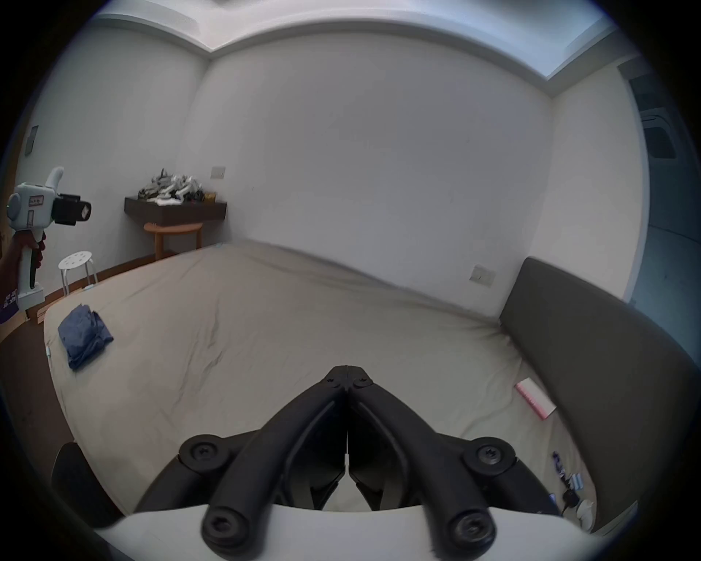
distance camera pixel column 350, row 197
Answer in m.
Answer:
The camera is 1.252 m from pixel column 350, row 197.
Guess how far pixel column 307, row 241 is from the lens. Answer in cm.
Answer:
Its depth is about 140.2 cm.
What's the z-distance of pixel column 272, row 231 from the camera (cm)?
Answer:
Estimated at 143.6 cm.
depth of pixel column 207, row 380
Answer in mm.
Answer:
Maybe 381 mm.
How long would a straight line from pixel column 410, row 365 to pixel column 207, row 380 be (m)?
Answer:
My estimate is 0.607 m.
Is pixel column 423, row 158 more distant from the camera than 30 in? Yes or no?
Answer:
yes
